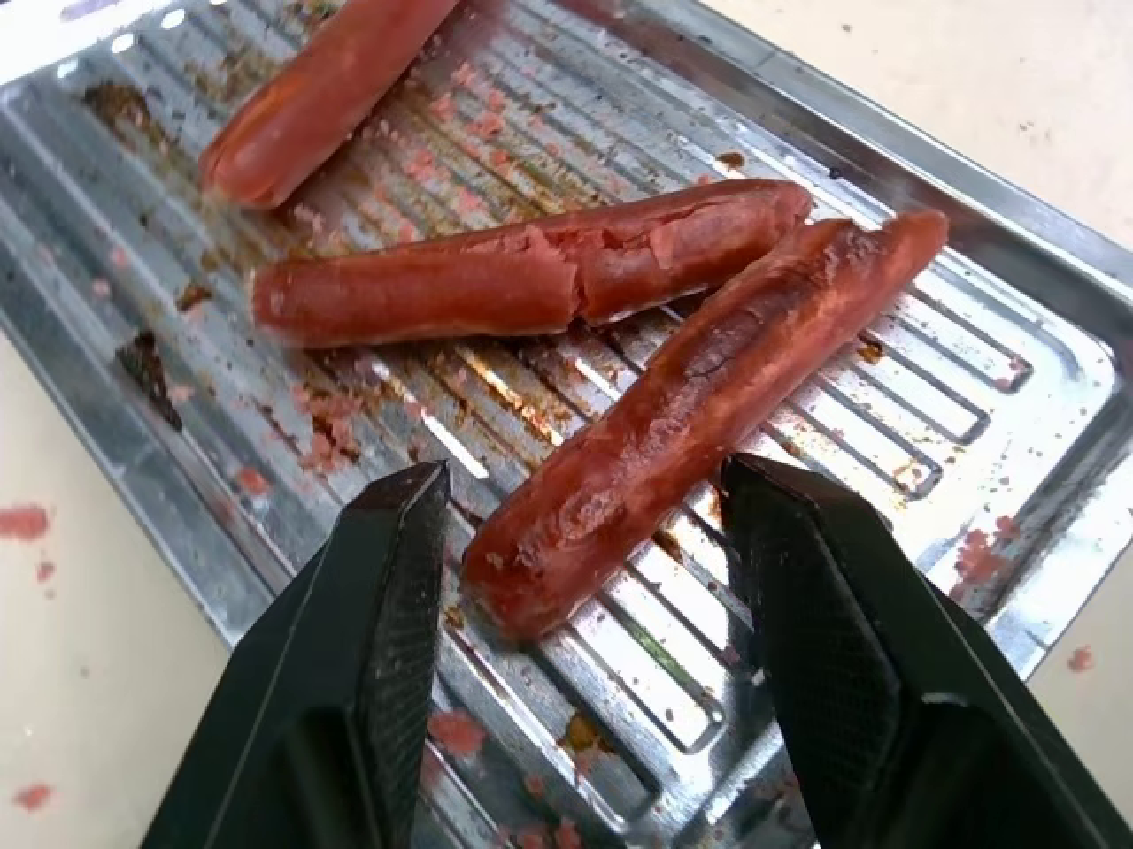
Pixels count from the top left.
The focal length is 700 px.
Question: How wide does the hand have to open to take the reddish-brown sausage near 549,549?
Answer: around 1.7 cm

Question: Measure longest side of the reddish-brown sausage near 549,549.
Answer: around 8.0 cm

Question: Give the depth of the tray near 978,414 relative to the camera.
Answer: around 10.5 cm

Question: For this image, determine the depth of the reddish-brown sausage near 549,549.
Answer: around 9.0 cm

